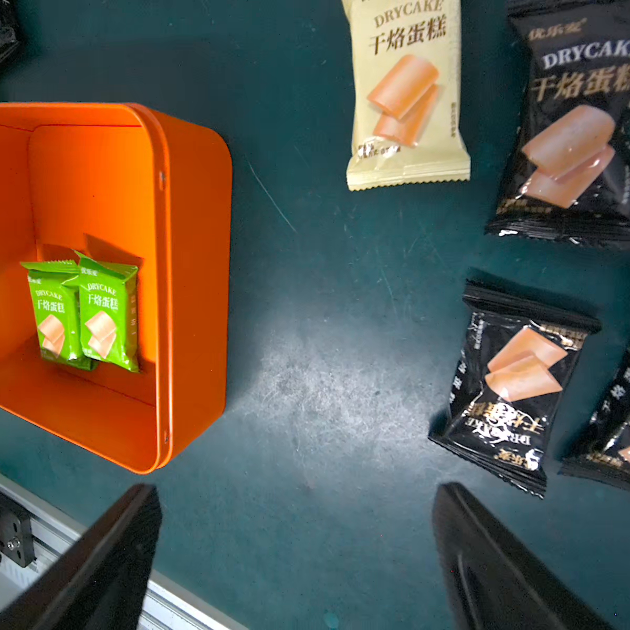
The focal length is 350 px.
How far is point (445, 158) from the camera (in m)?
0.16
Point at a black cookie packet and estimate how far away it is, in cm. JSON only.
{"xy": [520, 350], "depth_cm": 15.4}
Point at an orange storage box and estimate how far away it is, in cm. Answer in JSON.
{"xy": [104, 180], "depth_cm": 25.3}
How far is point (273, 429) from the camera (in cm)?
23.7
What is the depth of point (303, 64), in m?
0.18
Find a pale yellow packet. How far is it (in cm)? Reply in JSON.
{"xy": [408, 147], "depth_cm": 16.0}
